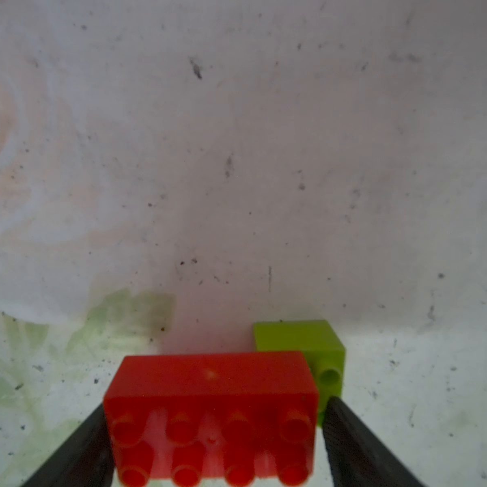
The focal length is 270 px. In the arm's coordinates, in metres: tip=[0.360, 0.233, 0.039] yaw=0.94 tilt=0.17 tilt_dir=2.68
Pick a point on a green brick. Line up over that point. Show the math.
Green brick: pixel (311, 337)
Going straight down, the gripper lands at: (223, 409)
Error right in the picture ≈ 0.033 m
Error up in the picture ≈ 0.016 m
Picture right, in the arm's axes = (cos(yaw), sin(yaw)) = (cos(0.94), sin(0.94)) = (0.590, 0.808)
Picture up, in the arm's axes = (-sin(yaw), cos(yaw)) = (-0.808, 0.590)
Move = error right × picture right + error up × picture up = 0.033 × (0.590, 0.808) + 0.016 × (-0.808, 0.590) = (0.007, 0.036) m
New position = tip + move = (0.360, 0.233) + (0.007, 0.036) = (0.367, 0.269) m
Length of the move = √(0.007² + 0.036²) = 0.037 m
Lined up already (within 0.02 m)? 0.037 ≥ 0.02, so no
